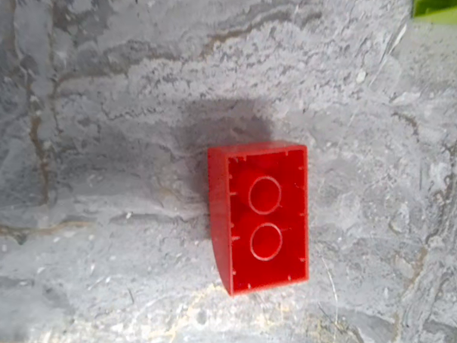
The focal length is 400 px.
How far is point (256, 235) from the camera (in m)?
0.14
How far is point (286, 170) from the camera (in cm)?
14.4
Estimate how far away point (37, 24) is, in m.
0.14
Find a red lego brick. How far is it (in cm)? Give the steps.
Pixel: (259, 224)
Edges: (256, 143), (263, 288)
Apparent size = sqrt((263 - 256)**2 + (288 - 143)**2) = 145 px
True size ~ 4.9 cm
Depth = focal length * true size / apparent size = 400 * 4.9 / 145 = 13.5 cm
